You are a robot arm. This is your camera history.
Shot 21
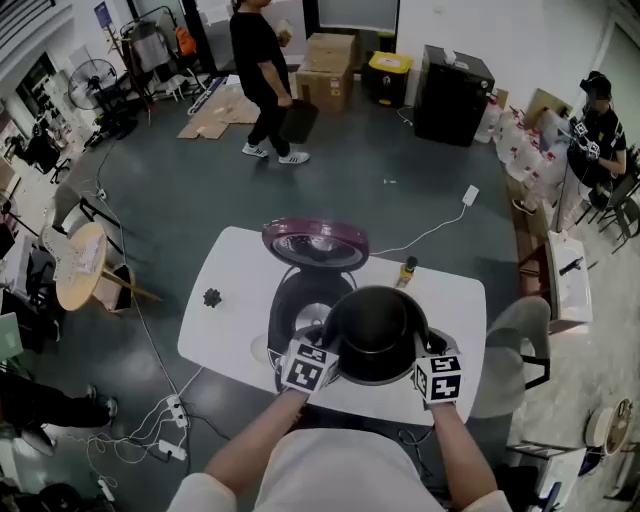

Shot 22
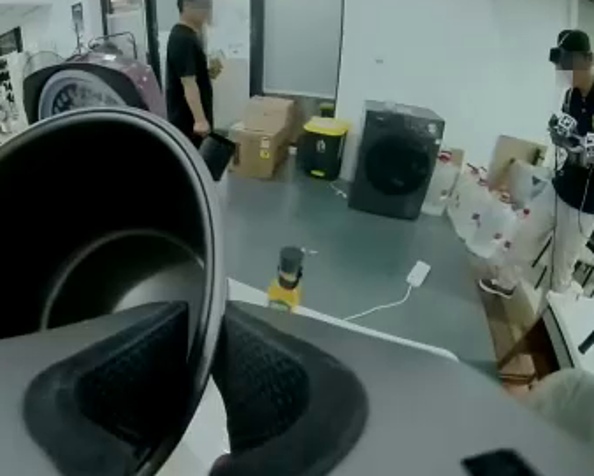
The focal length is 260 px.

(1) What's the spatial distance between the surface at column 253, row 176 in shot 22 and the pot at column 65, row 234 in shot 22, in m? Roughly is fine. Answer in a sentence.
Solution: It's about 2.5m.
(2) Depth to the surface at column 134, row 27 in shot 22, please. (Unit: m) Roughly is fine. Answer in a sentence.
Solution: It's about 2.4m away.
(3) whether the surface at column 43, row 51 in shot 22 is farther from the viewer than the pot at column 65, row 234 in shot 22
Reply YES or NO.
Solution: YES.
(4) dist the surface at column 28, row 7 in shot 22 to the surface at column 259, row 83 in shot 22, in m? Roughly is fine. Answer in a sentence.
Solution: It comes to 4.2m.
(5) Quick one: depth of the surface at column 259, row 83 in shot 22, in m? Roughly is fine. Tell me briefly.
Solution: Depth: 2.7m.
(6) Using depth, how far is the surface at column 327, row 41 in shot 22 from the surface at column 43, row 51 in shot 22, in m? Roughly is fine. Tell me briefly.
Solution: Best guess: 4.3m.
